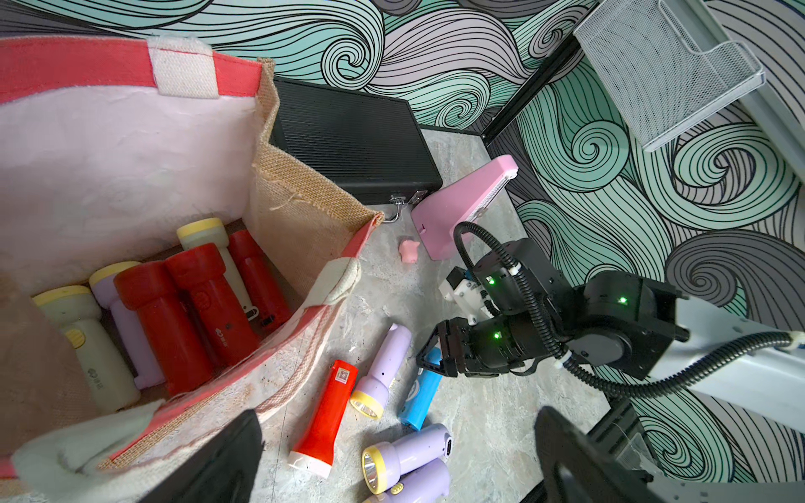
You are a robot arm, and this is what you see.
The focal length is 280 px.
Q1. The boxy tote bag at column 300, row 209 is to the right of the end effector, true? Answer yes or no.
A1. no

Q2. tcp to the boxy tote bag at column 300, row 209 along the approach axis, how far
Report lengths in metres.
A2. About 0.166 m along the axis.

